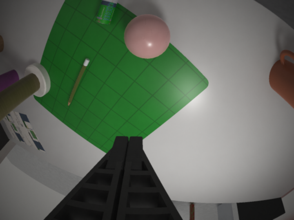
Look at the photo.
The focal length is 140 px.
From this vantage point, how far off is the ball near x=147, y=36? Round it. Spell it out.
Sixteen centimetres
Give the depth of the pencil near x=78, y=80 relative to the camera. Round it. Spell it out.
Twenty-seven centimetres
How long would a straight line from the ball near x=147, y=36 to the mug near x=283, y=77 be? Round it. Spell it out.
Twenty-four centimetres
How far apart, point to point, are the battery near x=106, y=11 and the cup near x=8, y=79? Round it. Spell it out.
Thirty-four centimetres
